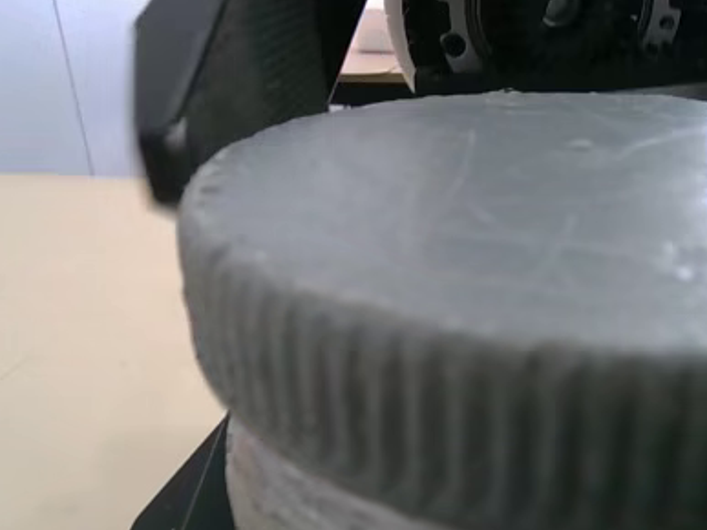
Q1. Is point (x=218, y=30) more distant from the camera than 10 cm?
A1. no

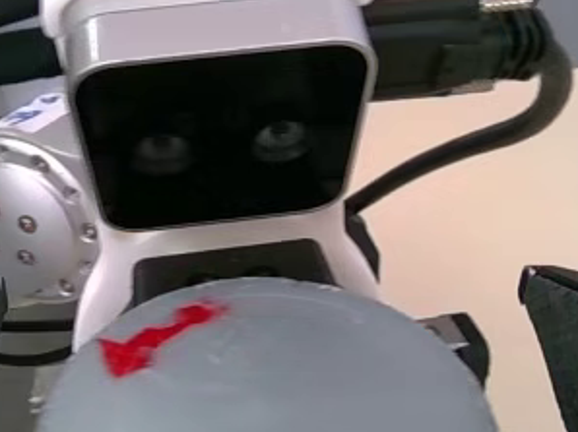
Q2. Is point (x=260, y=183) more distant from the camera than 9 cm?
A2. yes

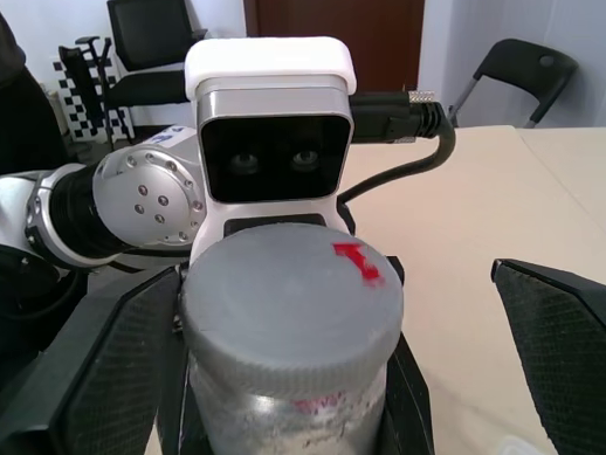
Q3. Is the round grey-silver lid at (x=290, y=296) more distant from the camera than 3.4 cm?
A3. yes

